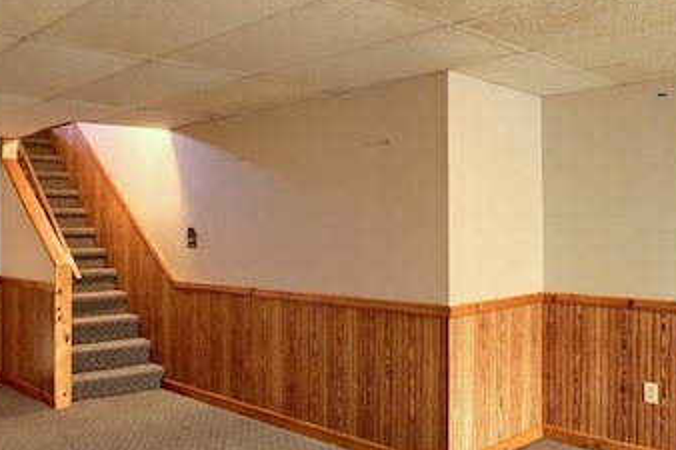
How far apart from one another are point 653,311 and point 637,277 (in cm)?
21

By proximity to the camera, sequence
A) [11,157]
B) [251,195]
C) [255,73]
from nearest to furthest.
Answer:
[255,73] < [251,195] < [11,157]

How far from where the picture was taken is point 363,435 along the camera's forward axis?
159 inches

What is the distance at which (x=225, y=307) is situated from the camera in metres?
4.99

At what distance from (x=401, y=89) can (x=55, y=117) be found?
2584 millimetres

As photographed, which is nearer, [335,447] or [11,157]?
[335,447]

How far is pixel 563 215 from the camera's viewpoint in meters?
4.41

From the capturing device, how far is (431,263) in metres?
3.74

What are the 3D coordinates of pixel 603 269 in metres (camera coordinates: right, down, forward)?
(1.58, 0.27, 4.25)

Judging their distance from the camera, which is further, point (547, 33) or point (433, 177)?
point (433, 177)

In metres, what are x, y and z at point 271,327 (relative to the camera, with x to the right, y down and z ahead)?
(-0.48, 0.72, 4.65)

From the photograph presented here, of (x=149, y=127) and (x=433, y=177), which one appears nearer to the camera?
(x=433, y=177)

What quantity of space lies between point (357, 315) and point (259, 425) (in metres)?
1.16

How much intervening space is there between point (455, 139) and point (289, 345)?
178 centimetres

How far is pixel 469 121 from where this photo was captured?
384 centimetres

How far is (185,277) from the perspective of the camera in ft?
17.7

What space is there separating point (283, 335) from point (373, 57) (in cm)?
207

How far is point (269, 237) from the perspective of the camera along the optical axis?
4680mm

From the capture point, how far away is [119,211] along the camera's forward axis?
6.15m

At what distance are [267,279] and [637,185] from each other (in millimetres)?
2381

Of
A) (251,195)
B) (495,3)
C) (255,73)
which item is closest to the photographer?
(495,3)

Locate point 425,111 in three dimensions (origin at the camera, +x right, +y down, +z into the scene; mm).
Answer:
(466, -628, 3783)

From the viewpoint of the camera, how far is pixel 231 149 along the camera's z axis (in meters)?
4.96
